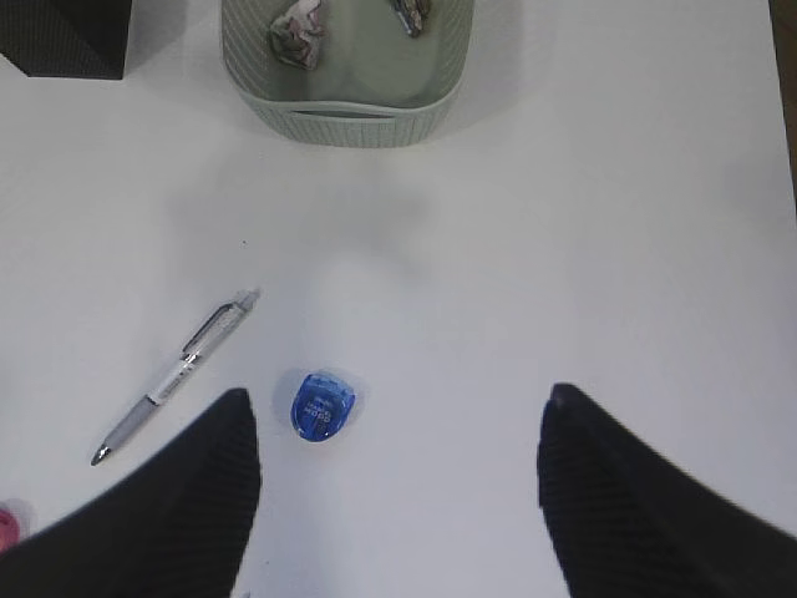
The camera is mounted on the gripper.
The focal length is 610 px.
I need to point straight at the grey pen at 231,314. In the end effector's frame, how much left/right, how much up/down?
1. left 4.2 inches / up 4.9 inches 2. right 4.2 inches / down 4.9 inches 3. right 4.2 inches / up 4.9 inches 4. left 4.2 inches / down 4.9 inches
4
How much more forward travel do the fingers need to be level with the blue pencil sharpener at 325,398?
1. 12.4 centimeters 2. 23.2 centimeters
2
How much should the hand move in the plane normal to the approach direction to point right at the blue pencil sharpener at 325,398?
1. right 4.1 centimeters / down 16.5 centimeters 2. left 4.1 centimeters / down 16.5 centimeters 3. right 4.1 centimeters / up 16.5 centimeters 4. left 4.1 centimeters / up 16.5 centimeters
2
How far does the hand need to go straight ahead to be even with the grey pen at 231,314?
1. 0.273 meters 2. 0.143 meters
1
